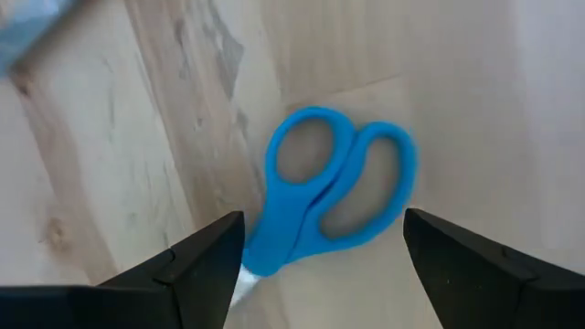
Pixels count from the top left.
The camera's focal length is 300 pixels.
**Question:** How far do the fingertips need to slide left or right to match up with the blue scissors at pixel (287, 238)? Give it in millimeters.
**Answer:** Left 13 mm

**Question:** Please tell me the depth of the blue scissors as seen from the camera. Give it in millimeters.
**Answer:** 117 mm

